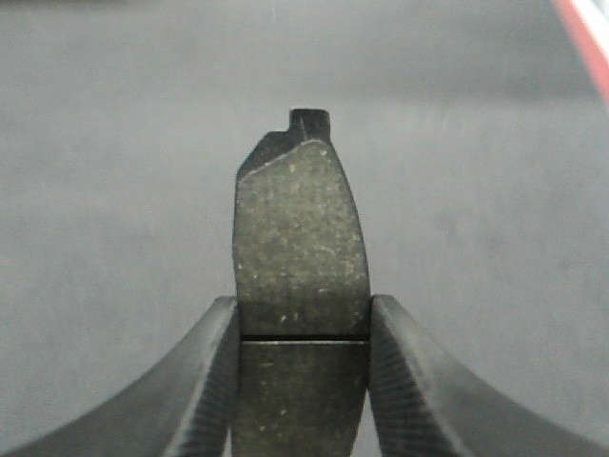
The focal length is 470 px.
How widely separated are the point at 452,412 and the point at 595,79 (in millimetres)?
651

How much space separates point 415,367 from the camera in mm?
84

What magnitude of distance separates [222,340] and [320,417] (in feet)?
0.148

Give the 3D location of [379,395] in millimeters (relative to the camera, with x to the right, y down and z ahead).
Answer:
(17, 42, 109)

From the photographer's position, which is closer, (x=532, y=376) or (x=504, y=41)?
(x=532, y=376)

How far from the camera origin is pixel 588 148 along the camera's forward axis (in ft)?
1.639

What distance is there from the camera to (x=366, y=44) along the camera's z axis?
0.688 m

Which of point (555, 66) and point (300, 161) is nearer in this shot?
point (300, 161)

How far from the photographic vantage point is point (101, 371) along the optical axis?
35.6cm

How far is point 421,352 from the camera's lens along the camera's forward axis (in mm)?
89

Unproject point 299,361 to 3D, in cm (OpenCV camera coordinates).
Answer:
(-0.1, 3.7, 11.9)

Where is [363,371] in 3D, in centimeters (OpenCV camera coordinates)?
(1.5, 4.0, 12.0)

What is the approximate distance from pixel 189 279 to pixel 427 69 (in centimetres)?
42.6

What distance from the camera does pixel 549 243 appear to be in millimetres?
414

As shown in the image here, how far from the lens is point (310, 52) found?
26.84 inches

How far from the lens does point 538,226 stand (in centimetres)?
42.9

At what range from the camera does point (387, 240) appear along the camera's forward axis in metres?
0.426

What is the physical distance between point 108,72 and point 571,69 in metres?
0.624

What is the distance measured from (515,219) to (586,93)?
247 mm

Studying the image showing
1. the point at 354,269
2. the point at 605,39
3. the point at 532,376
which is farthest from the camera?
the point at 605,39

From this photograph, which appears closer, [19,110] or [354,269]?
[354,269]

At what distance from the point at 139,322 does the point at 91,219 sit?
0.459ft

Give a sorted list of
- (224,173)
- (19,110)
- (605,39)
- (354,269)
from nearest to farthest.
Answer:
(354,269) < (224,173) < (19,110) < (605,39)
